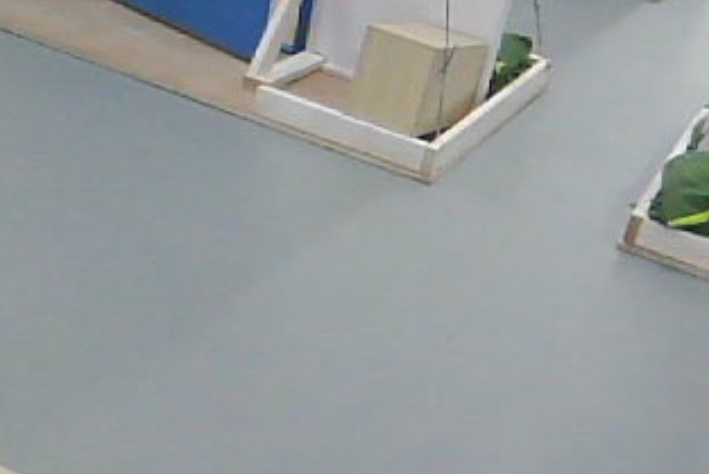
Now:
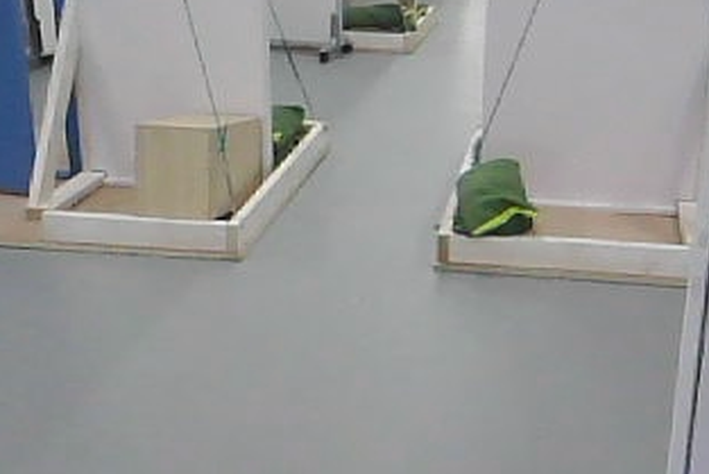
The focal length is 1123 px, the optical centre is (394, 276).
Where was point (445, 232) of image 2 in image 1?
[639, 213]
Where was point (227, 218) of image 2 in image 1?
[429, 139]
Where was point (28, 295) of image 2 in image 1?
[226, 164]
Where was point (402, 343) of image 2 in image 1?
[565, 317]
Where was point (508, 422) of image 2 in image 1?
[648, 432]
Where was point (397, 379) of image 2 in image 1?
[550, 354]
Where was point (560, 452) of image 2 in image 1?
out of view
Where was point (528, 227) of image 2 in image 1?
out of view
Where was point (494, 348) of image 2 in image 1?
[656, 349]
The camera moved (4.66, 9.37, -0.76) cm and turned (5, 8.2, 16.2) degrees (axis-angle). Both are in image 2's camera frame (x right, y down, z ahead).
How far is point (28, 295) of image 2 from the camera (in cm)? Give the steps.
In image 1: (226, 164)
Lens distortion: small
Corrected for the turn = (226, 164) rotated by (-5, -8.2, -16.2) degrees = (48, 335)
Shift in y = 335 - 295 = 40 px
Pixels from centre = 335 - 276 = 59 px
Depth = (focal length * move down - pixels from centre * move ahead) / shift = (1123 * 9.37 - 59 * (-0.76)) / 40 = (10522.51 - (-44.84)) / 40 = 10567.35 / 40 = 264.2 cm
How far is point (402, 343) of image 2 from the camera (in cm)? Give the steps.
In image 1: (565, 317)
Lens distortion: small
Corrected for the turn = (565, 317) rotated by (-5, -8.2, -16.2) degrees = (424, 387)
Shift in y = 387 - 343 = 44 px
Pixels from centre = 387 - 276 = 111 px
Depth = (focal length * move down - pixels from centre * move ahead) / shift = (1123 * 9.37 - 111 * (-0.76)) / 44 = (10522.51 - (-84.36)) / 44 = 10606.87 / 44 = 241.1 cm
